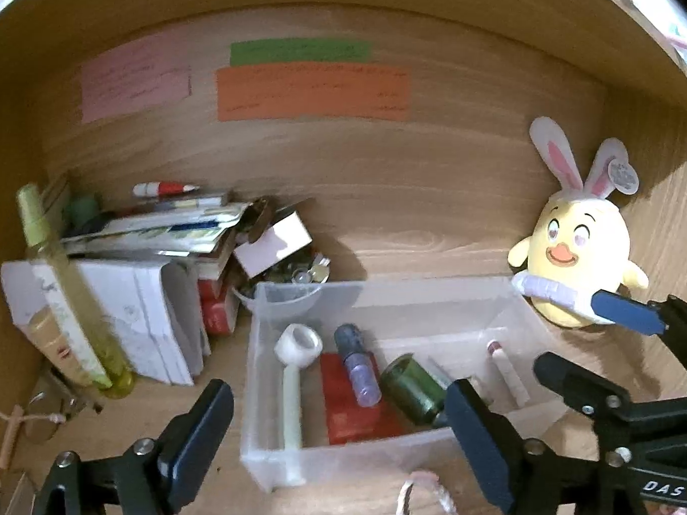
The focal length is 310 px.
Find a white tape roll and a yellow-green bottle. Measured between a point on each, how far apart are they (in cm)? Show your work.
White tape roll: pixel (299, 344), depth: about 27.0 cm
Yellow-green bottle: pixel (78, 315), depth: about 18.9 cm
Offset across the image: about 18.4 cm
Depth offset = 27.0 - 18.9 = 8.1 cm
Straight-line distance = sqrt(offset across the image^2 + depth offset^2) = sqrt(18.4^2 + 8.1^2) = 20.1 cm
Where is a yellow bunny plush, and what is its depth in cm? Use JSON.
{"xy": [575, 251], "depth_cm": 28.4}
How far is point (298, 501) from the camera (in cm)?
19.4
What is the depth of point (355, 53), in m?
0.242
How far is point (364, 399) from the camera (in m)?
0.236
